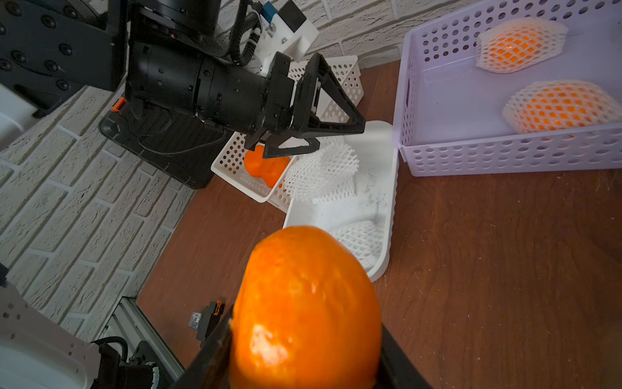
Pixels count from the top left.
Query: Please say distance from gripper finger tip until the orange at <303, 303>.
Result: About 0.038m straight-line.
